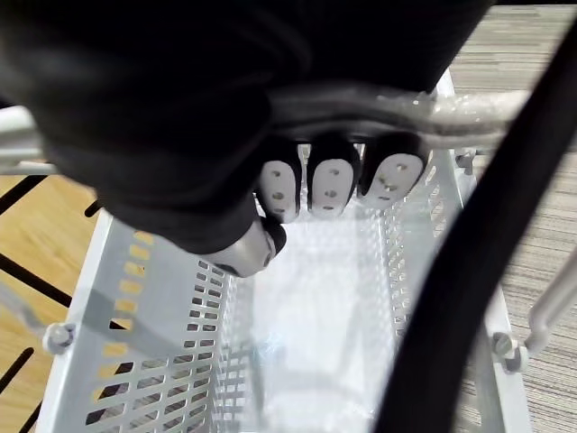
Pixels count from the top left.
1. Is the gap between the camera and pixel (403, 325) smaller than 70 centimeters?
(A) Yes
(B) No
(A)
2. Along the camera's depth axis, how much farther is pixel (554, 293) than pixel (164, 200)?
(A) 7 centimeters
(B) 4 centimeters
(B)
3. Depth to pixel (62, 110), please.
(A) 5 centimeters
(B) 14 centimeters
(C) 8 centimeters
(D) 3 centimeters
(A)
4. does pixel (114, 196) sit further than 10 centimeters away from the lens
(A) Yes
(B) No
(B)
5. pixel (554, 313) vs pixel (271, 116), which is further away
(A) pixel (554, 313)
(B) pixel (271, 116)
(A)
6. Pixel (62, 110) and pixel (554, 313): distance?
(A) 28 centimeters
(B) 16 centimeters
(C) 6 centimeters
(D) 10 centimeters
(B)
